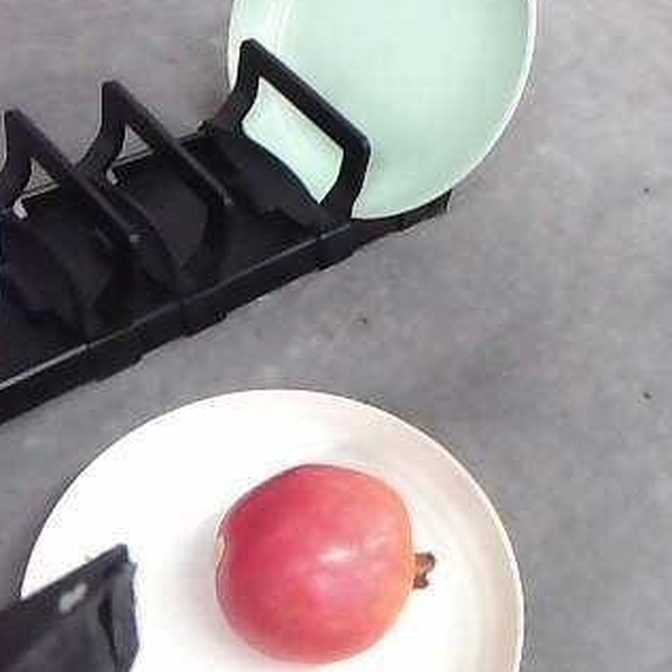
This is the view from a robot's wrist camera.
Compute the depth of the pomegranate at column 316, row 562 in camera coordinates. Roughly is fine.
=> 14 inches
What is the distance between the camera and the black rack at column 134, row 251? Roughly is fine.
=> 17 inches
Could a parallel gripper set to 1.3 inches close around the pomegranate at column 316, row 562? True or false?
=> false
